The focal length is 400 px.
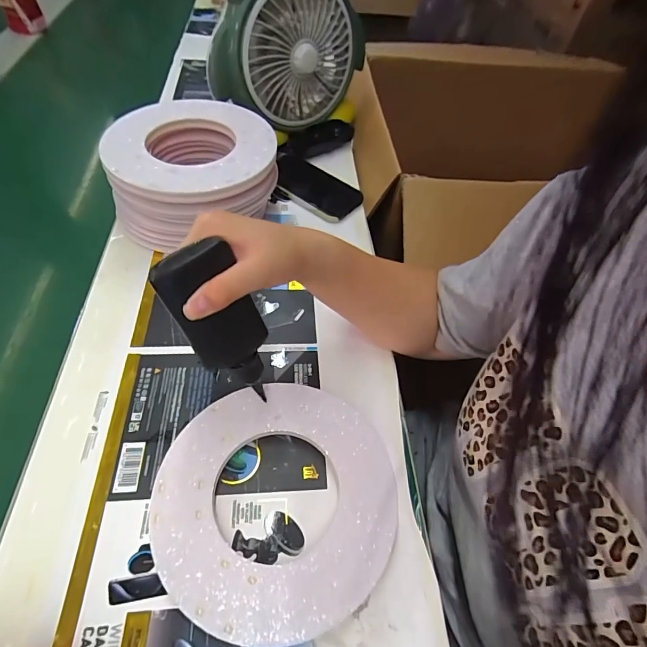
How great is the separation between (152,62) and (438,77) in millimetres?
1072

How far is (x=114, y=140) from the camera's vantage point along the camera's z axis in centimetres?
44.8

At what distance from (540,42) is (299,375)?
1860 mm

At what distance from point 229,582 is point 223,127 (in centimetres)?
48.7

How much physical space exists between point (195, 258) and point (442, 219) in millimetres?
412

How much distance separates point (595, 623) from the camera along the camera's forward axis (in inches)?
8.77

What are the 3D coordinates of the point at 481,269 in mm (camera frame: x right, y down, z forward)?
(143, -49, 361)

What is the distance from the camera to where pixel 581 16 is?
1.407 m

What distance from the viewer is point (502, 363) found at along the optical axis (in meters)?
0.316

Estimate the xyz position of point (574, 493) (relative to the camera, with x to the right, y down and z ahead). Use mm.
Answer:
(163, 111, 259)

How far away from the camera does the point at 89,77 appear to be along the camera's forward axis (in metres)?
1.053

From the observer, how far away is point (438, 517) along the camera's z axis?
436 mm

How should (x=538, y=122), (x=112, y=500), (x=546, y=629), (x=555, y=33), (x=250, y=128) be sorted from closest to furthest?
(x=546, y=629), (x=112, y=500), (x=250, y=128), (x=538, y=122), (x=555, y=33)

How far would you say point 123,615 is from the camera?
0.287 meters

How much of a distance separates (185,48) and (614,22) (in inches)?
60.85

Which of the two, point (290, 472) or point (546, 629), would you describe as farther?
point (290, 472)

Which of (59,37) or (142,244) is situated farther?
(59,37)

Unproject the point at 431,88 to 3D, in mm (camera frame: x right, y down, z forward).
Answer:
(227, -496, 838)

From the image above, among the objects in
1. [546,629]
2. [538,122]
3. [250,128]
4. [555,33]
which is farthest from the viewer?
[555,33]

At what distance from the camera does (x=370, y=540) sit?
31.0 centimetres

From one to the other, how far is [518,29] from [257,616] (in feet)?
7.047

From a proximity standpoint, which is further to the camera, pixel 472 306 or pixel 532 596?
pixel 472 306

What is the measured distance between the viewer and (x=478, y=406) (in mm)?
339
